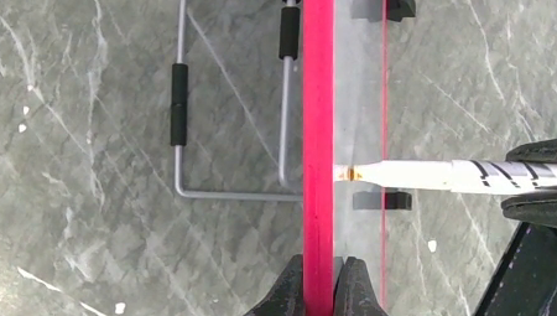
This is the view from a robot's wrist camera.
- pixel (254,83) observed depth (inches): 15.2
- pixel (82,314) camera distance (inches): 13.2
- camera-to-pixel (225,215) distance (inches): 14.6
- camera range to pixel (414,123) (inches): 17.0
